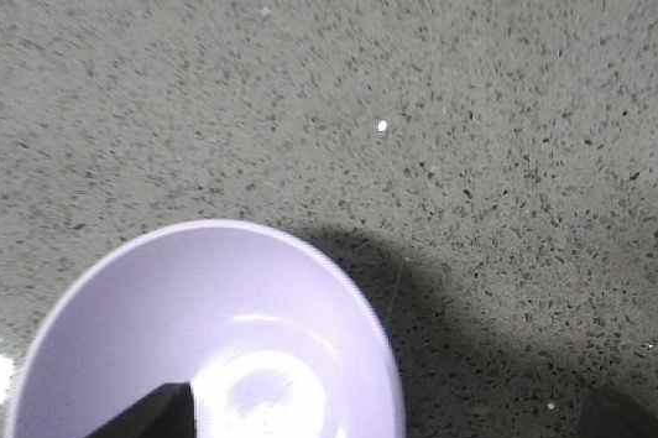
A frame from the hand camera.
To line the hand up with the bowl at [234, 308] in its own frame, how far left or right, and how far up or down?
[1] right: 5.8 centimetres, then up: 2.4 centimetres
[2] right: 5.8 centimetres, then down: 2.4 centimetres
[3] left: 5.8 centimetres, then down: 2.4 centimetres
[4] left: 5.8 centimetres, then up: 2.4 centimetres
[3]
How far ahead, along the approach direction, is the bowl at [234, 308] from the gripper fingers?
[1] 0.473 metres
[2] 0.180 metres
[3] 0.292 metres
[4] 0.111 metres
[4]
